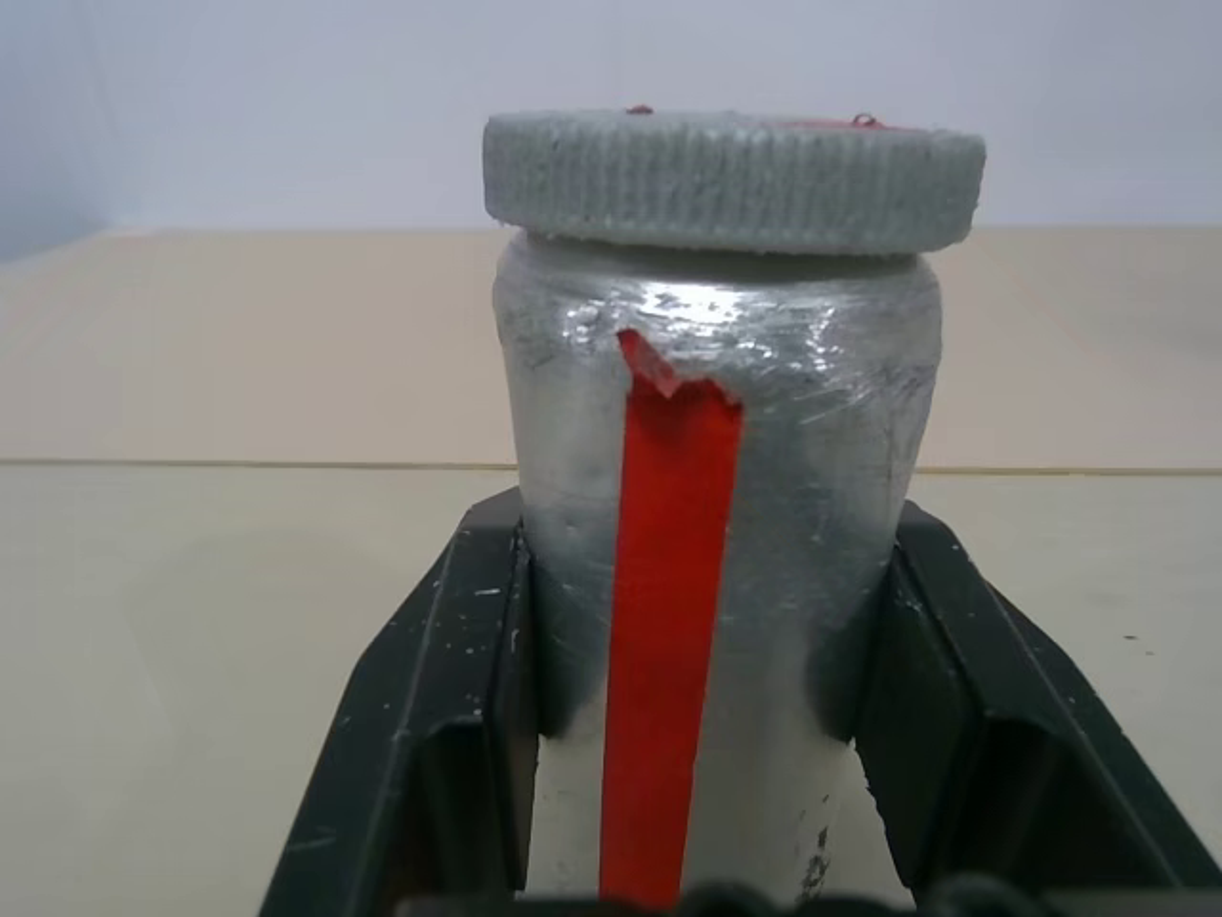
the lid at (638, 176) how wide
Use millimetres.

10 mm.

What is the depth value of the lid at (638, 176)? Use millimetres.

58 mm.

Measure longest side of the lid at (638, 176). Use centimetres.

4.2 cm.

